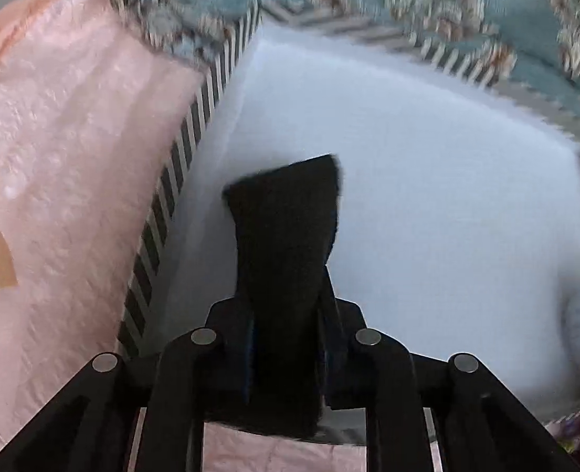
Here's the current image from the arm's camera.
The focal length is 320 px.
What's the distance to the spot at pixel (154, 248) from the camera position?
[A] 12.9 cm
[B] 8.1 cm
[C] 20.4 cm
A
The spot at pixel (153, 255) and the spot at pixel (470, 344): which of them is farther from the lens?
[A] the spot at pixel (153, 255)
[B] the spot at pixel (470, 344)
B
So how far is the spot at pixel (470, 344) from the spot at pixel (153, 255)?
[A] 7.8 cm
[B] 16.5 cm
B
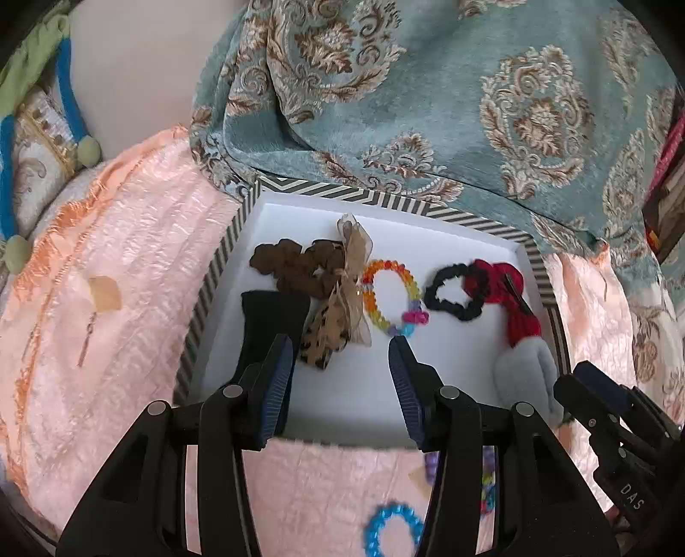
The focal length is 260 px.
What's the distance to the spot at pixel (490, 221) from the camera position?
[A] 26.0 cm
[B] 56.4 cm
A
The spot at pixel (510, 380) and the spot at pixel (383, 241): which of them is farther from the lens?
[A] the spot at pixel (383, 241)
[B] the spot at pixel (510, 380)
A
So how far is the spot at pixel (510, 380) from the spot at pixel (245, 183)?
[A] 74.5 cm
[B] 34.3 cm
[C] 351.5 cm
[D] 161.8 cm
B
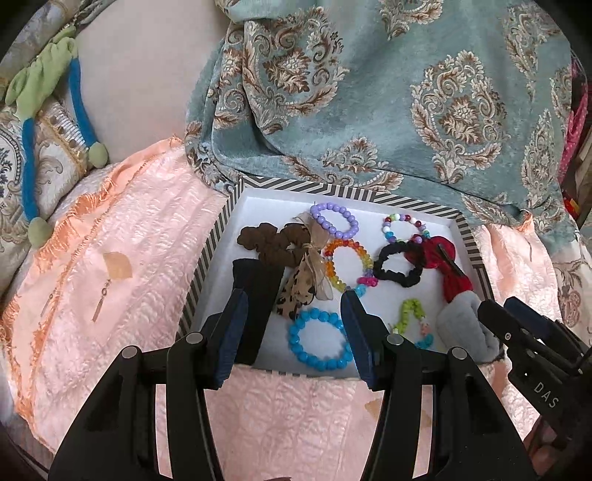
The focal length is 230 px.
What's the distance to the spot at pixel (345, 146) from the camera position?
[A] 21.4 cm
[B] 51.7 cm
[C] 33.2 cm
C
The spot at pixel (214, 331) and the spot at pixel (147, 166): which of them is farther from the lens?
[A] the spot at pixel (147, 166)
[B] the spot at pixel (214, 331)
A
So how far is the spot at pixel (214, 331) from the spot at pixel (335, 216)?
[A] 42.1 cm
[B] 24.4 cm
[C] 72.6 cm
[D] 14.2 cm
B
